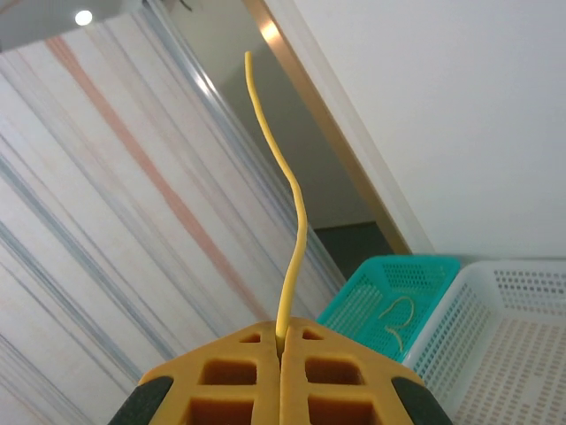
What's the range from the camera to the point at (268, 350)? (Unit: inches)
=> 2.9
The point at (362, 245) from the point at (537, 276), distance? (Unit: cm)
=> 232.6
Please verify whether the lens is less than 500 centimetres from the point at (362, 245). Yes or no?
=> Yes
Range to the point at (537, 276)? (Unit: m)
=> 0.587
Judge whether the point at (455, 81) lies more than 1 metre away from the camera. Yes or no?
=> No
